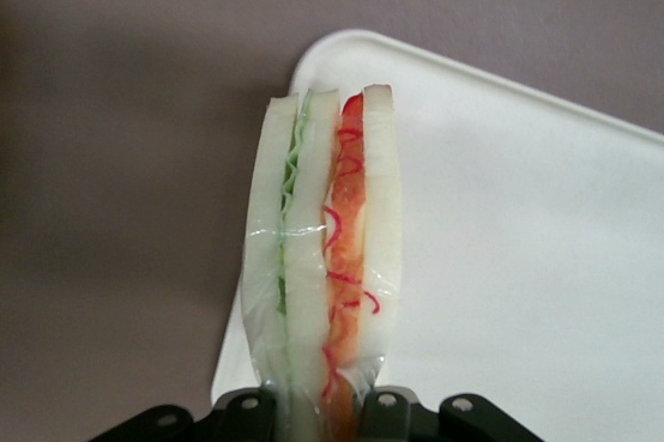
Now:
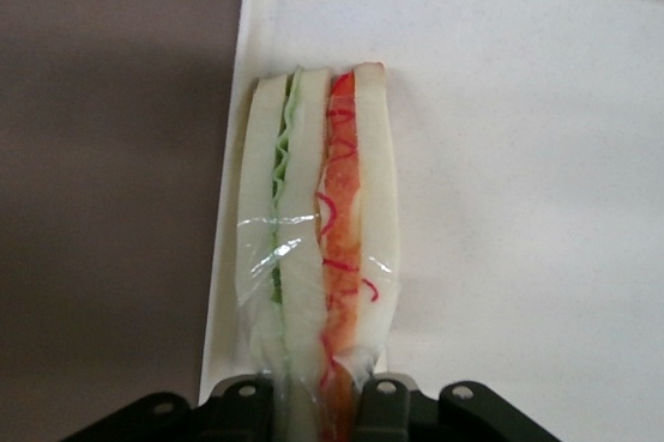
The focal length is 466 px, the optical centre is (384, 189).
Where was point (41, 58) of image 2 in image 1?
[140, 110]
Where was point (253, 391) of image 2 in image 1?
on the gripper
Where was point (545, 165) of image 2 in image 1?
[481, 214]
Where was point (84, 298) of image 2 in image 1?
[141, 281]
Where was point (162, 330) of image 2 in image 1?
[196, 308]
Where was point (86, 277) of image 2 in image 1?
[145, 265]
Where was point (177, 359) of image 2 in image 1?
[204, 331]
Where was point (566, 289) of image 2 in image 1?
[488, 299]
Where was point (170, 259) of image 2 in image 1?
[210, 257]
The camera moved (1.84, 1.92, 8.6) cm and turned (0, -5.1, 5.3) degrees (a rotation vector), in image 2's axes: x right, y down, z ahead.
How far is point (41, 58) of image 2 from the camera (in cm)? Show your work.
Match in image 1: (140, 110)
Lens distortion: small
Without the rotation = (140, 110) rotated by (0, 5.1, -5.3) degrees = (185, 133)
Shift in x = 185 - 41 = 144 px
Pixels from centre = 185 - 384 = -199 px
Depth = (focal length * move right - pixels from centre * move ahead) / shift = (466 * 1.84 - (-199) * 8.6) / 144 = (857.44 - (-1711.4)) / 144 = 2568.84 / 144 = 17.8 cm
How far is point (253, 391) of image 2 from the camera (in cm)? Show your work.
Match in image 1: it moves with the camera, so can't triangulate
Estimated depth ≈ 12.3 cm
